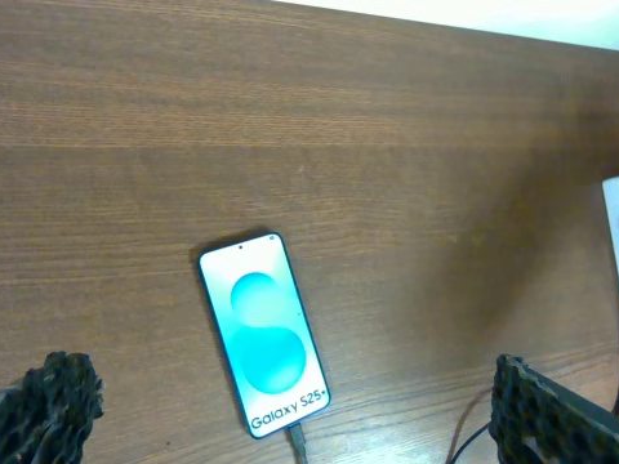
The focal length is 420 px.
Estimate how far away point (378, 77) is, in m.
0.44
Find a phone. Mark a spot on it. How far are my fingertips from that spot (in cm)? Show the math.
Where the fingertips would meet: pixel (298, 381), depth ≈ 9.5 cm
Phone: pixel (257, 308), depth ≈ 35.0 cm
Forward = object depth - fingertip depth = 35.0 - 9.5 = 25.5 cm
Right of the fingertips ≈ -3.7 cm
Down from the fingertips ≈ 2.9 cm
Straight-line distance = sqrt(forward^2 + right^2 + down^2) = sqrt(25.5^2 + (-3.7)^2 + 2.9^2) = 25.9 cm
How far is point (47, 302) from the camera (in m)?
0.30
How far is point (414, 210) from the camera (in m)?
0.43
